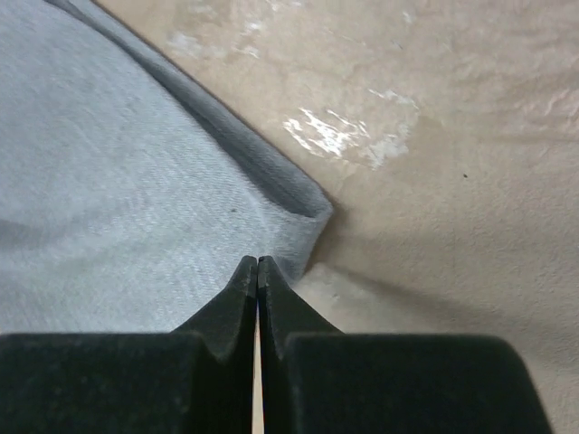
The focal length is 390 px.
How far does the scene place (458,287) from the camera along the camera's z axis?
0.134 m

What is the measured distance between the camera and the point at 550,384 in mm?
128

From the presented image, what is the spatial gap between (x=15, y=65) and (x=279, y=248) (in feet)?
0.647

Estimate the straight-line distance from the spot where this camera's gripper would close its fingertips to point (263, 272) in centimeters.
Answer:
2.7

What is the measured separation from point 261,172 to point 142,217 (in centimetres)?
7.2

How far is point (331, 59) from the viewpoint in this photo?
0.135 meters

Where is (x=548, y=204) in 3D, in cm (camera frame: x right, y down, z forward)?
(7.4, -0.3, 11.7)

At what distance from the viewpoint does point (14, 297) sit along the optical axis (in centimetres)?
28.4

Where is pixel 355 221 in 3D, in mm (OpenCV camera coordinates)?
(24, 2, 145)

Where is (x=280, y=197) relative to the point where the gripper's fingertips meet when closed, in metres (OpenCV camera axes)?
(0.009, -0.025, 0.005)

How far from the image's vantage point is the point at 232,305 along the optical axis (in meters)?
0.094

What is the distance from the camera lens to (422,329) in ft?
0.471

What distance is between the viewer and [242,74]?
0.501 feet

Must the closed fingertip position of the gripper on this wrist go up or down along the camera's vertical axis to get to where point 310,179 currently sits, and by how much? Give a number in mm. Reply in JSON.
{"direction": "up", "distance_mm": 32}

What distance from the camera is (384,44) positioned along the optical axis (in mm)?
126

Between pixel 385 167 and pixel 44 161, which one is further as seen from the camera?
pixel 44 161

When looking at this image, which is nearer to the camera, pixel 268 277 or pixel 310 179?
pixel 268 277

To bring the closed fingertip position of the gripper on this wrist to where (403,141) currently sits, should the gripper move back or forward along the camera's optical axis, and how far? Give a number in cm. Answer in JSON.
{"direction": "back", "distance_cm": 1.8}

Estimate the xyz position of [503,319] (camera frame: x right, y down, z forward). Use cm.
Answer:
(6.9, 3.3, 13.0)

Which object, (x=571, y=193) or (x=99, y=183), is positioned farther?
(x=99, y=183)

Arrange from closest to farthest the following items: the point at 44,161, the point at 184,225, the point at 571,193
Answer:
1. the point at 571,193
2. the point at 184,225
3. the point at 44,161

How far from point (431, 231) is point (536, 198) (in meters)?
0.031

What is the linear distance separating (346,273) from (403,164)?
0.153 ft

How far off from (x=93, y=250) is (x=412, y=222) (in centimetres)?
17.4

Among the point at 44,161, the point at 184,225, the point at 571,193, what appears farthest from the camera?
the point at 44,161

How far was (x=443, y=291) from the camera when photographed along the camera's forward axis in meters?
0.137
